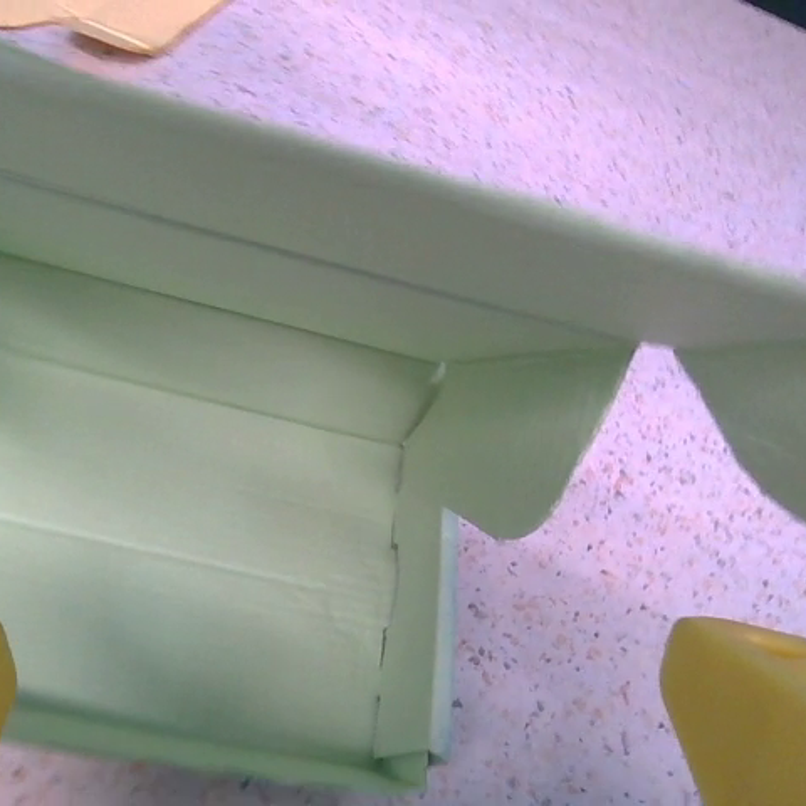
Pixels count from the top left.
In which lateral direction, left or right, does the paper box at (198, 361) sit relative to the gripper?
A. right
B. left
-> B. left
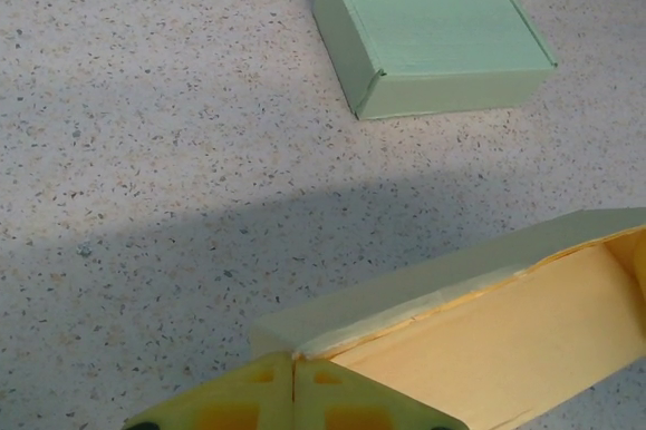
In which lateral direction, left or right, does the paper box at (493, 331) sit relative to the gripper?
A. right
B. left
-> A. right
